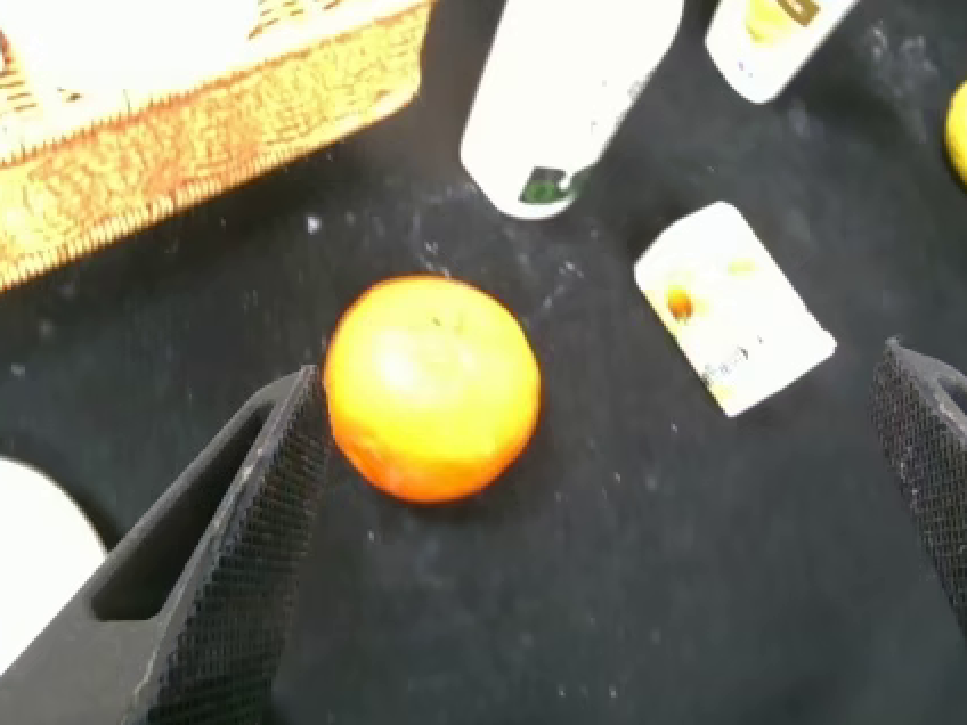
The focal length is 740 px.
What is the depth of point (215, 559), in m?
0.08
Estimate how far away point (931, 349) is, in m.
0.38
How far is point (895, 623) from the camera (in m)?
0.32
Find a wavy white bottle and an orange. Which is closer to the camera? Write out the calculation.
Wavy white bottle: at (582, 46), depth ≈ 24.9 cm
Orange: at (429, 354), depth ≈ 22.2 cm
Compare the depths: 22.2 < 24.9
Closer to the camera: orange
